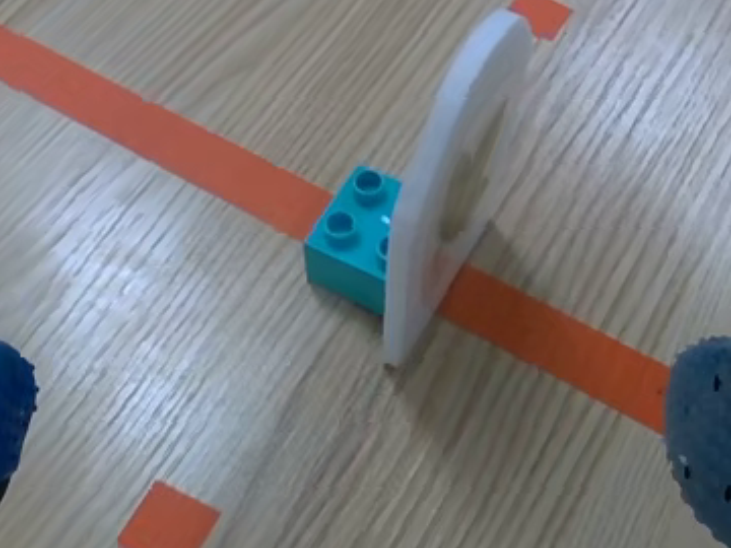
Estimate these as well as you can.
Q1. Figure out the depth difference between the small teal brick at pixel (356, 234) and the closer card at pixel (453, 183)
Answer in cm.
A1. About 3.1cm

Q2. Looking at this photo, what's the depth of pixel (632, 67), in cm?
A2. About 28.0cm

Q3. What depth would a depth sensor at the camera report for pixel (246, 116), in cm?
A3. About 26.1cm

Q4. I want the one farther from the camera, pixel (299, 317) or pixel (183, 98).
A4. Pixel (183, 98)

